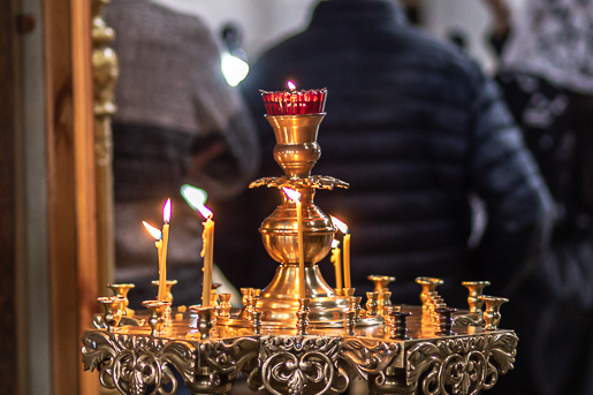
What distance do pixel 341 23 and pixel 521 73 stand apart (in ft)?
4.25

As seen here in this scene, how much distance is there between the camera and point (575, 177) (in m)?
7.09

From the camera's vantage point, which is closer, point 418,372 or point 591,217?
point 418,372

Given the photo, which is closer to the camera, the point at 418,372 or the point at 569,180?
the point at 418,372

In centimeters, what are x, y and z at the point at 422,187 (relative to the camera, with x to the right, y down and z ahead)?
(28, -2, 595)

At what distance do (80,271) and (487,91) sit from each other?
1.46 m

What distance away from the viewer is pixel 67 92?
15.9 feet

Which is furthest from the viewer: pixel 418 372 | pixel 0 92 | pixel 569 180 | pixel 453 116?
pixel 569 180

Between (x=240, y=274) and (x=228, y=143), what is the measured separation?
0.38 meters

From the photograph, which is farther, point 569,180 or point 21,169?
point 569,180

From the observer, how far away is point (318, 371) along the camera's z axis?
341 centimetres

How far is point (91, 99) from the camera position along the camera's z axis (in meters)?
4.90

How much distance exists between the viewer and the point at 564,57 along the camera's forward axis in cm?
706

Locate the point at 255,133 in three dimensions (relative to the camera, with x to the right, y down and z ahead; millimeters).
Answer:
(-91, -141, 5774)

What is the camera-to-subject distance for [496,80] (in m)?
7.20

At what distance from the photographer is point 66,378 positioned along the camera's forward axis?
4.87 meters

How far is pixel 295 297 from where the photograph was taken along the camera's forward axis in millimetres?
3611

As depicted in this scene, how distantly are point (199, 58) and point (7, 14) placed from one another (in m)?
0.79

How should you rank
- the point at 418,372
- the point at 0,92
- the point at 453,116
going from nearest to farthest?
the point at 418,372, the point at 0,92, the point at 453,116

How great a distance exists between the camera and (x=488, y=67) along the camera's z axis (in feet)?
52.3

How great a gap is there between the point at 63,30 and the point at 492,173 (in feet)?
4.76

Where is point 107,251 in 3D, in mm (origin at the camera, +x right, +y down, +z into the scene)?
(-368, 105, 5136)

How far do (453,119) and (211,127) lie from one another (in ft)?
2.09
